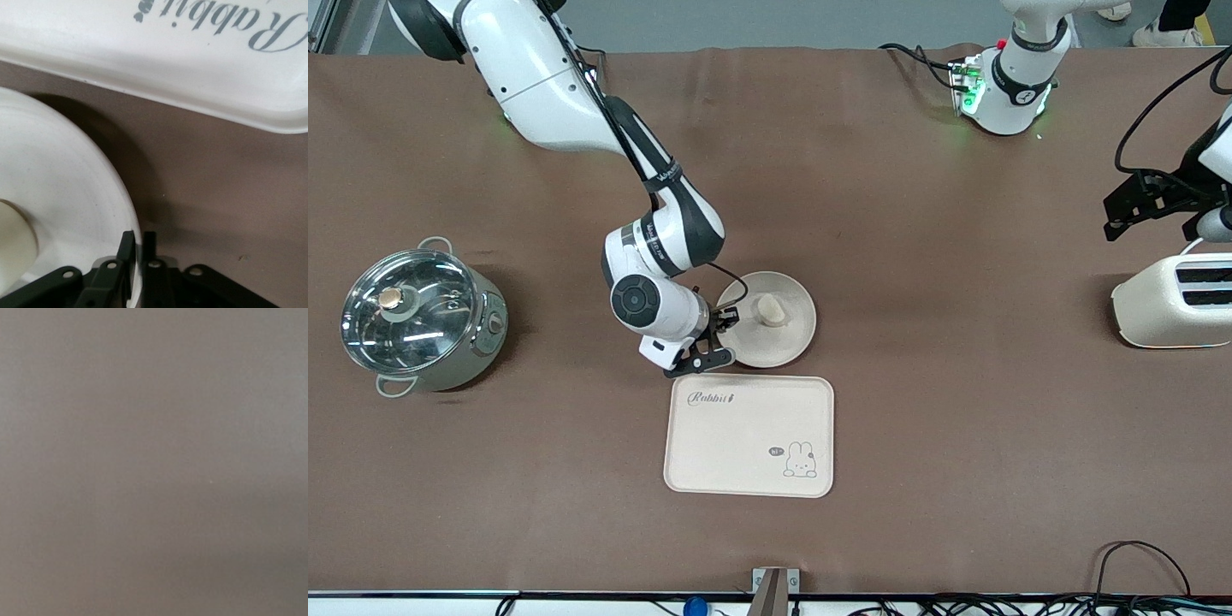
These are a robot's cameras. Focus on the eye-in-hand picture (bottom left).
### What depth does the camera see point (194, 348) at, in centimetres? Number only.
61.4

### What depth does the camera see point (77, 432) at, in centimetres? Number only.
60.1

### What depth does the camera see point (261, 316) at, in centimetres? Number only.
62.2

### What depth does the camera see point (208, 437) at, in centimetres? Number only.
62.0

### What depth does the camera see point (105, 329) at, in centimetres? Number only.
60.1

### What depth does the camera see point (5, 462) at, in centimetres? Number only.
59.2

